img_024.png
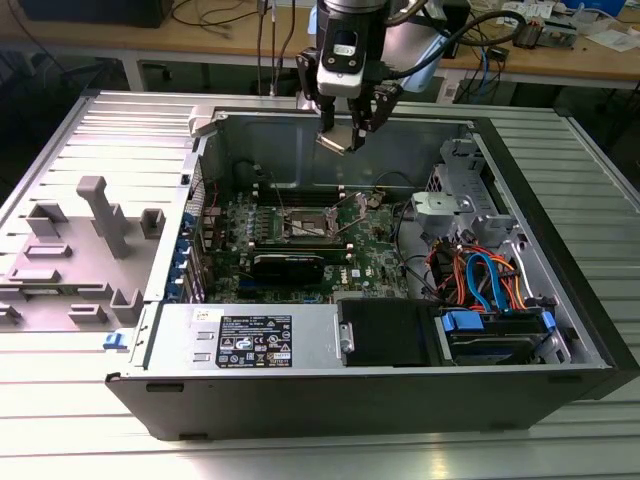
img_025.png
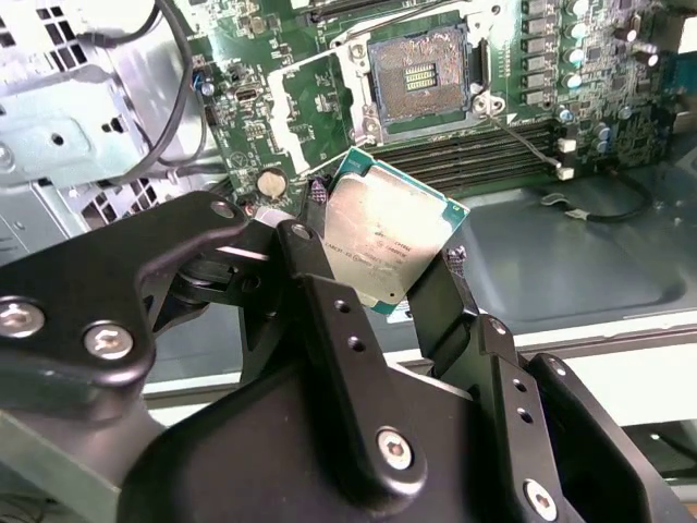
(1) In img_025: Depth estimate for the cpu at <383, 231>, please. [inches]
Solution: About 5.8in from the camera.
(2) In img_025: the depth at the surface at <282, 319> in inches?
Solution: Its depth is about 3.8in.
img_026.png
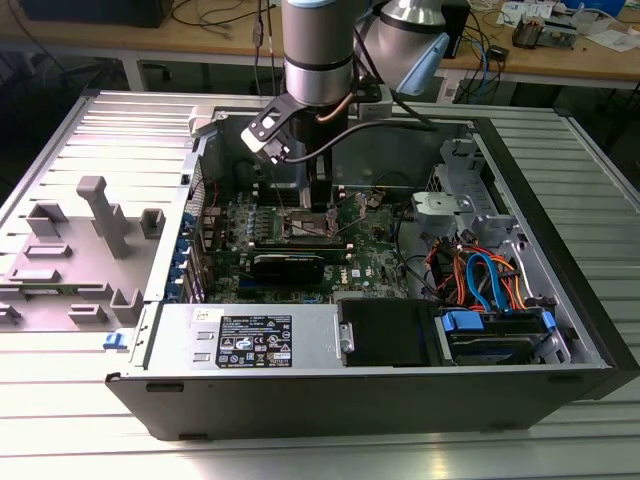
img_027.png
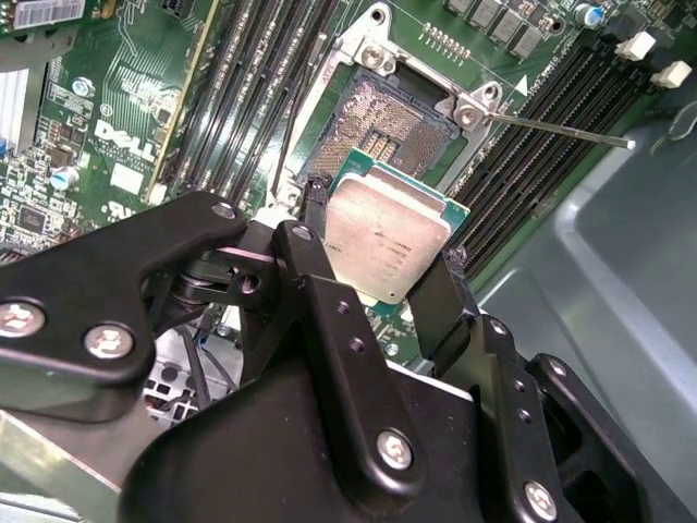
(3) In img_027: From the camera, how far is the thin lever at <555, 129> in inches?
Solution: About 5.6in.
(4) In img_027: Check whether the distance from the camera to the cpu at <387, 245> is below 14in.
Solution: Yes
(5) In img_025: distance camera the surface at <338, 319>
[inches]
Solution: About 3.3in from the camera.
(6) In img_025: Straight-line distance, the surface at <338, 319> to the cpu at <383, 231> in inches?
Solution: Roughly 2.7in in a straight line.
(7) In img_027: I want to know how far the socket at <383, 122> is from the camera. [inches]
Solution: Roughly 7.2in.
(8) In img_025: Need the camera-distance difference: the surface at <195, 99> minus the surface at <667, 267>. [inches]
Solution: The surface at <195, 99> is 2.7in farther back.
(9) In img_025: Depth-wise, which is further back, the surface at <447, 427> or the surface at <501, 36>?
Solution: I think the surface at <501, 36>.
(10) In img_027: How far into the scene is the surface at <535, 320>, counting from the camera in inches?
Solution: The camera is 7.6in from the surface at <535, 320>.
